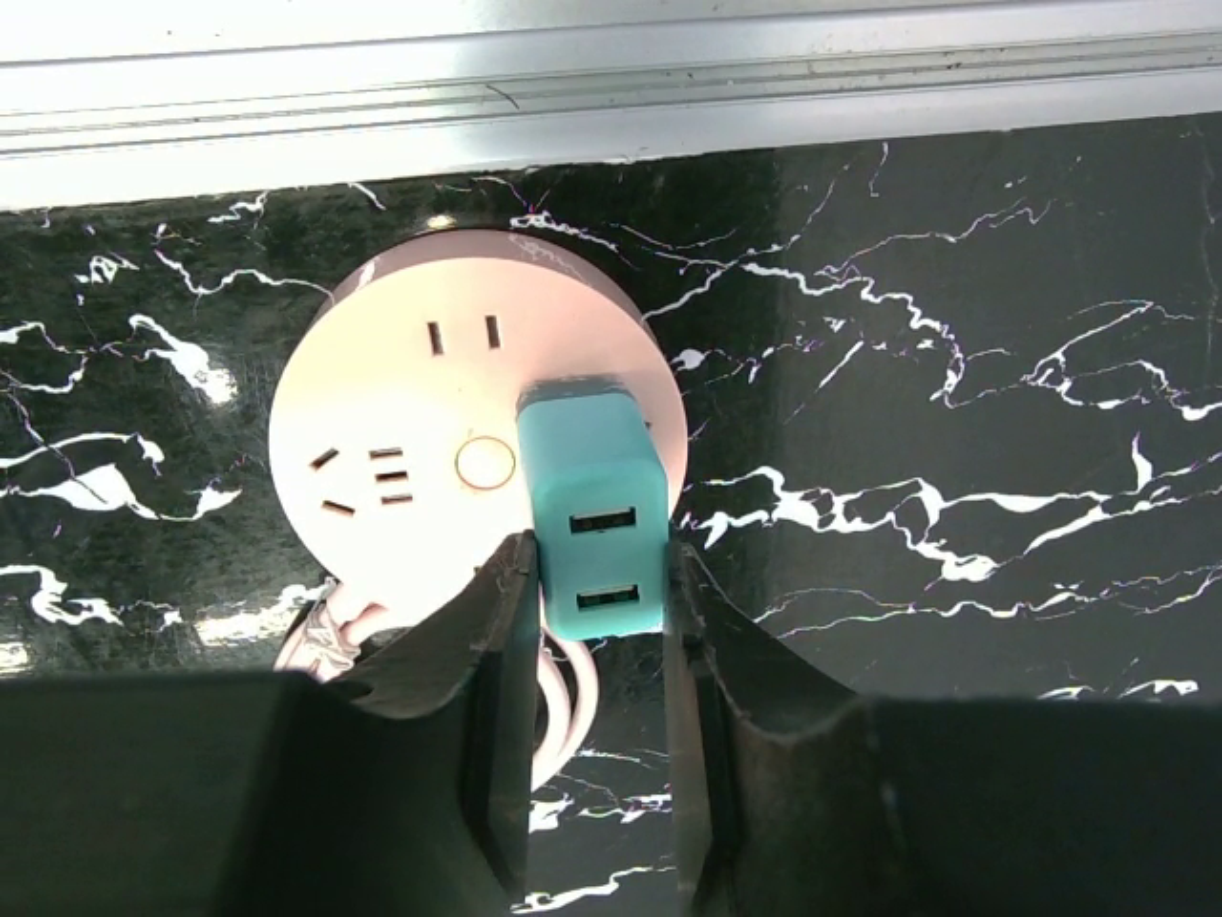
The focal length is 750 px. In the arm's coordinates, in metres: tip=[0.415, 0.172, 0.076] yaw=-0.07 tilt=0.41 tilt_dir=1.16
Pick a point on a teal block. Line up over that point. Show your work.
Teal block: pixel (594, 501)
Spot straight below the gripper: (604, 562)
Gap right in the image: about -0.002 m
Gap up in the image: about 0.015 m
Image right, in the arm's axes = (cos(yaw), sin(yaw)) = (cos(-0.07), sin(-0.07)) = (0.998, -0.070)
Image up, in the arm's axes = (-sin(yaw), cos(yaw)) = (0.070, 0.998)
Move = gap right * image right + gap up * image up = -0.002 * (0.998, -0.070) + 0.015 * (0.070, 0.998) = (-0.001, 0.015) m
Target = tip + move = (0.415, 0.172) + (-0.001, 0.015) = (0.414, 0.187) m
Distance to move = sqrt((-0.001)^2 + 0.015^2) = 0.015 m
Lined up already (within 0.02 m)? 0.015 < 0.02, so yes
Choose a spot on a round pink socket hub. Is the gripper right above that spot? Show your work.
Round pink socket hub: pixel (382, 411)
Spot straight below the gripper: (604, 562)
Gap right in the image: about -0.046 m
Gap up in the image: about 0.018 m
Image right, in the arm's axes = (cos(yaw), sin(yaw)) = (cos(-0.07), sin(-0.07)) = (0.998, -0.070)
Image up, in the arm's axes = (-sin(yaw), cos(yaw)) = (0.070, 0.998)
Move = gap right * image right + gap up * image up = -0.046 * (0.998, -0.070) + 0.018 * (0.070, 0.998) = (-0.045, 0.021) m
Target = tip + move = (0.415, 0.172) + (-0.045, 0.021) = (0.370, 0.193) m
Distance to move = sqrt((-0.045)^2 + 0.021^2) = 0.050 m
Lined up (within 0.02 m)? 0.050 >= 0.02, so no
